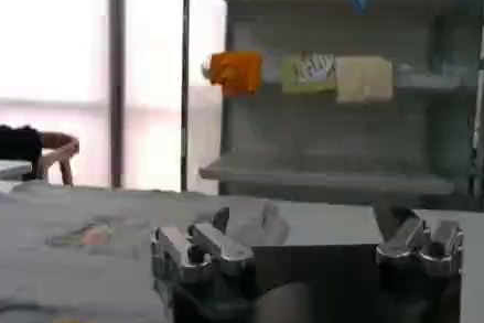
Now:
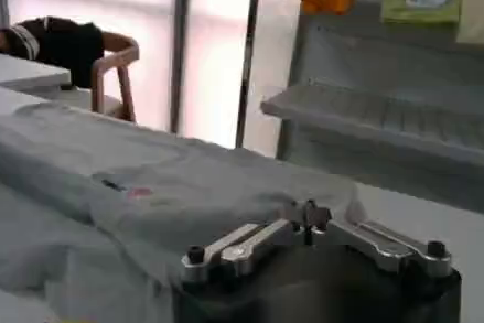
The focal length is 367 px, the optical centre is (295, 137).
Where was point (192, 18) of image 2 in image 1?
[127, 110]
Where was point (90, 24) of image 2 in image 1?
[27, 127]
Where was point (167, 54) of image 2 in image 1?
[104, 145]
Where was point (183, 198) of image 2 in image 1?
[156, 220]
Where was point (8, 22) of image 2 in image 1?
out of view
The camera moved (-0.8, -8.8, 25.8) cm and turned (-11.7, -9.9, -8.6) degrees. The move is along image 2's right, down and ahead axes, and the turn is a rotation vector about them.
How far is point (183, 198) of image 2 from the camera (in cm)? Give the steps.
Same point in image 1: (156, 220)
Lens distortion: small
Without the rotation = (156, 220) rotated by (11.7, 9.9, 8.6) degrees = (222, 126)
Shift in y = 126 - 198 = -72 px
Pixels from centre = 126 - 137 = -11 px
Depth = (focal length * move down - pixels from centre * move ahead) / shift = (367 * (-8.8) - (-11) * 25.8) / (-72) = (-3229.6 - (-283.8)) / (-72) = -2945.8 / (-72) = 40.9 cm
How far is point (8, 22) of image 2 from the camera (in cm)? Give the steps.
Same point in image 1: out of view, so can't triangulate
Estimated depth ≈ 216.3 cm
